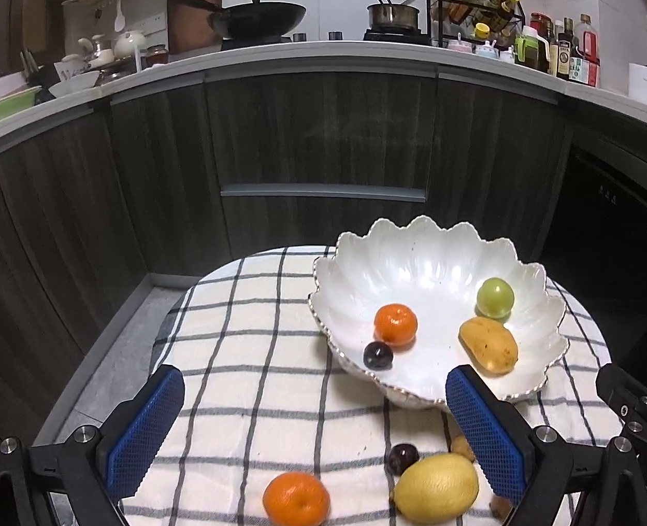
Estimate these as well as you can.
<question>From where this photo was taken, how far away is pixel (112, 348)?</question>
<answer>893 mm</answer>
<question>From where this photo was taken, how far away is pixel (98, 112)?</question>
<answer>723 mm</answer>
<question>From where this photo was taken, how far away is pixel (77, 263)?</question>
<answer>731 mm</answer>
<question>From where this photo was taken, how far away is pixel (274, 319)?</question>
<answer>371 mm</answer>
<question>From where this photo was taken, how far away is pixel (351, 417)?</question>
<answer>264 mm</answer>
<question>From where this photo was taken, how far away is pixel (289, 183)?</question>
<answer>858 mm</answer>
